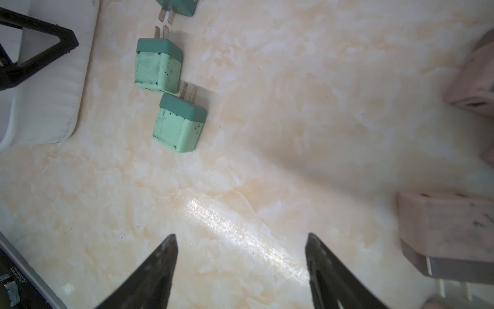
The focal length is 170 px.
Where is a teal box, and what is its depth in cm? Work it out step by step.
Pixel: (158, 55)
Edges: (135, 61), (180, 67)
Size in the image = √((180 − 135)² + (67 − 61)²) = 45 px
Actual size ≈ 4.6 cm
Depth = focal length × actual size / size in the image = 170 × 4.6 / 45 = 17.4 cm
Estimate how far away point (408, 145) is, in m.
0.130
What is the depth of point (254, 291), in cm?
16.9
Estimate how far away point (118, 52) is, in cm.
22.5
